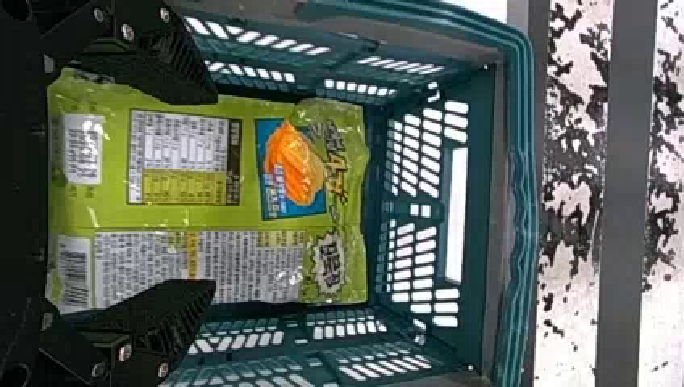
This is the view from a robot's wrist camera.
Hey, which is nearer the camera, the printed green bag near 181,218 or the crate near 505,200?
crate

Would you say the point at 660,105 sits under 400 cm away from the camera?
yep

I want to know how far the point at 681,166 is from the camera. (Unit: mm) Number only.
1829

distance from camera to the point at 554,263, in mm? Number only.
1506

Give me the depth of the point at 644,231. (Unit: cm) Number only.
173.4

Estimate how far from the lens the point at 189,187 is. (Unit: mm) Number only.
227

